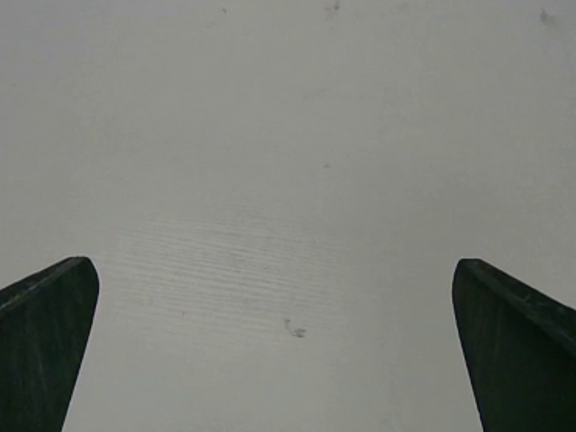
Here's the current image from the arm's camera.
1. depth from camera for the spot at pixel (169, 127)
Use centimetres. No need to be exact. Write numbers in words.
forty-seven centimetres
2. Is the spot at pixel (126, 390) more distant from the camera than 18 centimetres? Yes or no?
yes
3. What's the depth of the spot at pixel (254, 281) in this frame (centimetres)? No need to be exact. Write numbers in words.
forty-four centimetres
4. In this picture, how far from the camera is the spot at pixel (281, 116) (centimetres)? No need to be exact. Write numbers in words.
forty-eight centimetres
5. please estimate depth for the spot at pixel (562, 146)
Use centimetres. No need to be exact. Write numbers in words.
forty-nine centimetres
